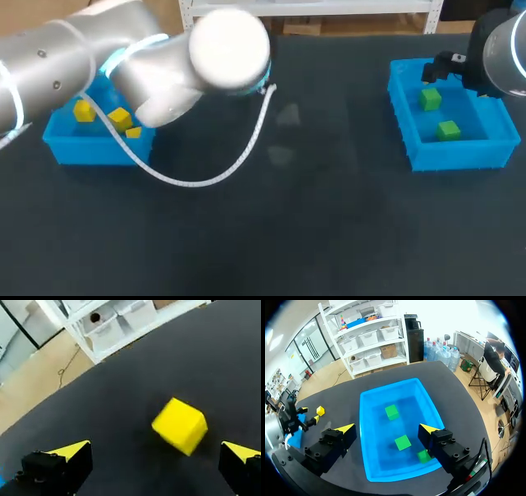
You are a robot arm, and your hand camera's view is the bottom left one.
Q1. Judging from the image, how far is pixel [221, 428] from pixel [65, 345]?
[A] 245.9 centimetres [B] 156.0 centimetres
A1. A

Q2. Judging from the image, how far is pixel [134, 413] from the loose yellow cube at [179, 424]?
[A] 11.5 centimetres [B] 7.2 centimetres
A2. B

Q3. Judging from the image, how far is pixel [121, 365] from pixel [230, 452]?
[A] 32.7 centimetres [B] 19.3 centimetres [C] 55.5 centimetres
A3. B

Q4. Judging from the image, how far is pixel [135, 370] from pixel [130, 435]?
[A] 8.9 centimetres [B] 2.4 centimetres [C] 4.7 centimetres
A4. A

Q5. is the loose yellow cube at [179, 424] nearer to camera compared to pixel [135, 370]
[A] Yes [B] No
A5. A

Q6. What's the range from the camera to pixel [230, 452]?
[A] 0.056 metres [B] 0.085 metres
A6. B

